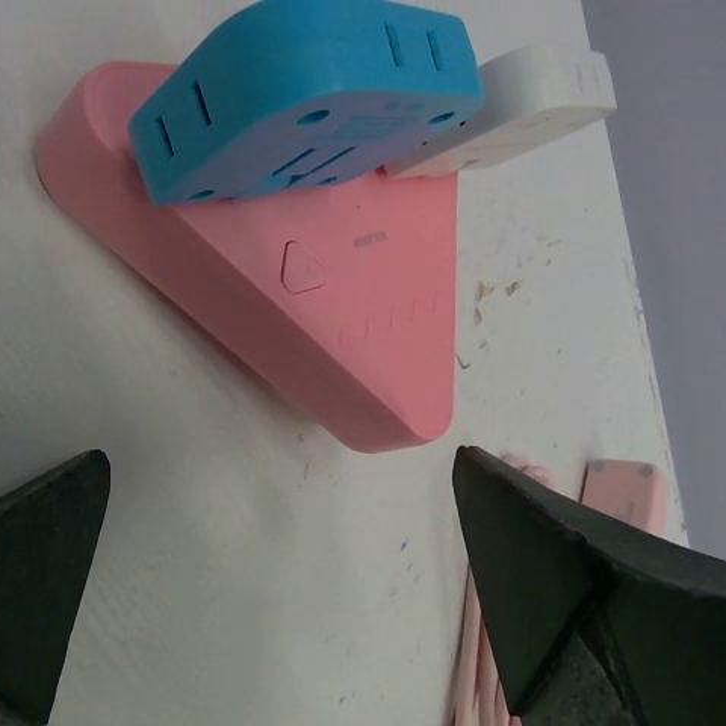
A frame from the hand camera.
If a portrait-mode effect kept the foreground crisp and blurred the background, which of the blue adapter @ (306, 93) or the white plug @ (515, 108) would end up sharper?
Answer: The blue adapter
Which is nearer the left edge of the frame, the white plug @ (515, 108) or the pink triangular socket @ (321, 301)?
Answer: The pink triangular socket
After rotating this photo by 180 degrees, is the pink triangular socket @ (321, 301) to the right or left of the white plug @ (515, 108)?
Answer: Right
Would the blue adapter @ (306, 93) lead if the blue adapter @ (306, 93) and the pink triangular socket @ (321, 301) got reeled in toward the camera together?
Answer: Yes
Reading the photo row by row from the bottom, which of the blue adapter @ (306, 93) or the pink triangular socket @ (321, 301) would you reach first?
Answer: The pink triangular socket
